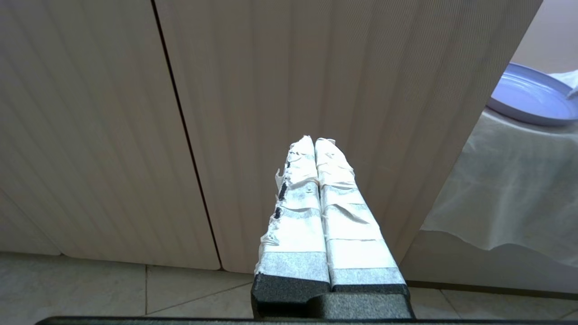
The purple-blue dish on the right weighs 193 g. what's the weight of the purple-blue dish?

The purple-blue dish weighs 193 g.

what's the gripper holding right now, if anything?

Nothing, it's empty

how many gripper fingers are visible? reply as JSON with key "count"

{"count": 2}

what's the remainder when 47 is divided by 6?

5

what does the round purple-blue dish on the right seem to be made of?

Plastic

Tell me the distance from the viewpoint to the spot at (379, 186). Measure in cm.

50.2 centimetres

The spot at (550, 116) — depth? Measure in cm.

49.1 centimetres

